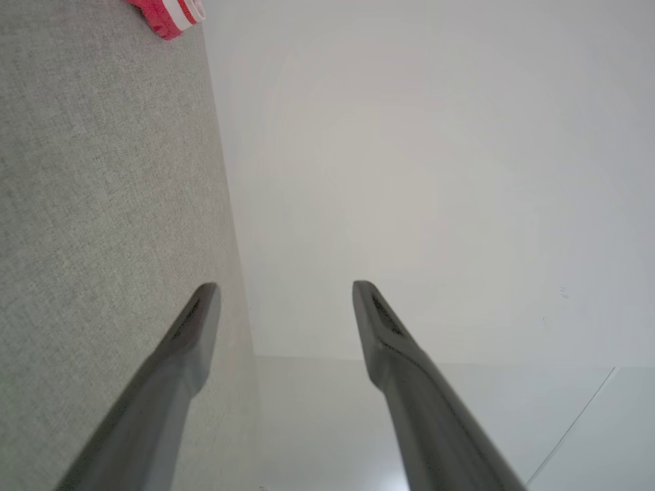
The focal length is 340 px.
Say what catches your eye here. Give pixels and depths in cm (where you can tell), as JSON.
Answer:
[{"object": "garment", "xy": [169, 13]}, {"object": "wall", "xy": [436, 170]}, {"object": "table", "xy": [27, 204], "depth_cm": 11.4}]

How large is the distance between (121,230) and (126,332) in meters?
0.057

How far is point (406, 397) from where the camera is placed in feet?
0.235

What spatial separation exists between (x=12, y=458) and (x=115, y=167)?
0.134 m

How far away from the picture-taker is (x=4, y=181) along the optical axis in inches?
4.13

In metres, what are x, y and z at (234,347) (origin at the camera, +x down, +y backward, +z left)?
(0.119, -0.384, 0.109)

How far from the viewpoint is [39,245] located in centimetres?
12.0

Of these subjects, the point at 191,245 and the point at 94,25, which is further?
the point at 191,245

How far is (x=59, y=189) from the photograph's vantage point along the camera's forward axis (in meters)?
0.129

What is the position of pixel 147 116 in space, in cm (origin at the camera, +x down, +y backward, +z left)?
(-7.9, -19.2, 11.1)

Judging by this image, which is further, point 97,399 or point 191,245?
point 191,245

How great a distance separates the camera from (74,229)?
0.138 metres

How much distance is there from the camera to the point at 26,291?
11.6cm

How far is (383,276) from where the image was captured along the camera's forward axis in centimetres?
66.9

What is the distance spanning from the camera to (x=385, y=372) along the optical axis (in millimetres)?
80

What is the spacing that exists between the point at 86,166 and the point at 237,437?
373mm

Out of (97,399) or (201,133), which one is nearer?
(97,399)

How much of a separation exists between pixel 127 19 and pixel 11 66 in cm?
9.2
